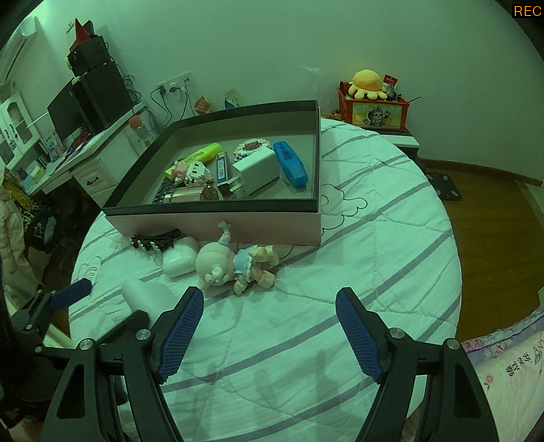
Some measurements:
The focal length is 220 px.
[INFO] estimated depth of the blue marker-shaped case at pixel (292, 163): 264 millimetres
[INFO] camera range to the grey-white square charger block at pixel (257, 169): 248 millimetres
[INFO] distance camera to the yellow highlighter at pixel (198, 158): 313 millimetres
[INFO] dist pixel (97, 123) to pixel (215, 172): 1101 millimetres
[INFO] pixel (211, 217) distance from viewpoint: 202 millimetres
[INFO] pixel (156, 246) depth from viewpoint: 216 millimetres
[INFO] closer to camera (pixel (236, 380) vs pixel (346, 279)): pixel (236, 380)
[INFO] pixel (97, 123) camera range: 811 millimetres
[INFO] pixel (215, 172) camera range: 315 millimetres
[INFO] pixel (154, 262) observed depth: 229 millimetres
